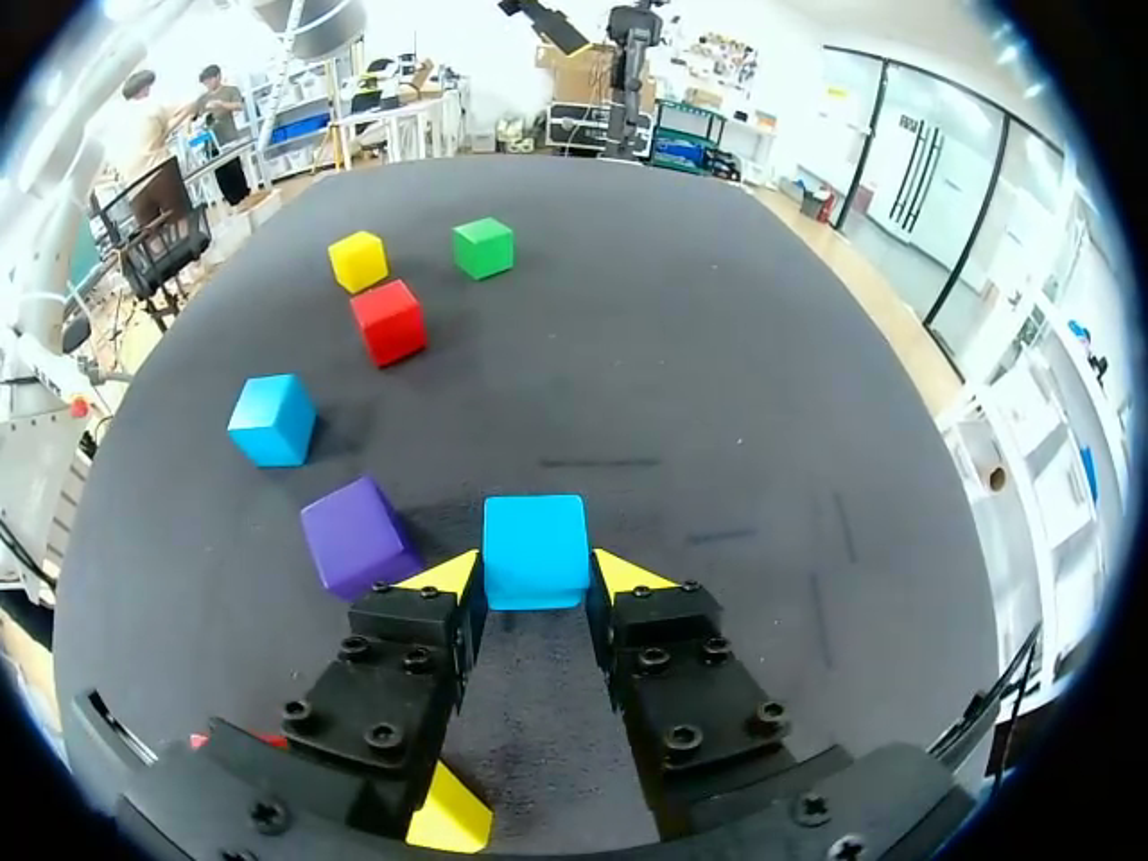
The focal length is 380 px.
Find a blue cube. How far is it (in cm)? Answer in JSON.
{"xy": [535, 551], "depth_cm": 10.1}
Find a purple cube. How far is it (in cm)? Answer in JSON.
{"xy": [361, 535], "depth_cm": 10.3}
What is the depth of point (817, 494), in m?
0.153
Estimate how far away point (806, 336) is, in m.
0.232
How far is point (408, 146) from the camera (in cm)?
212.1
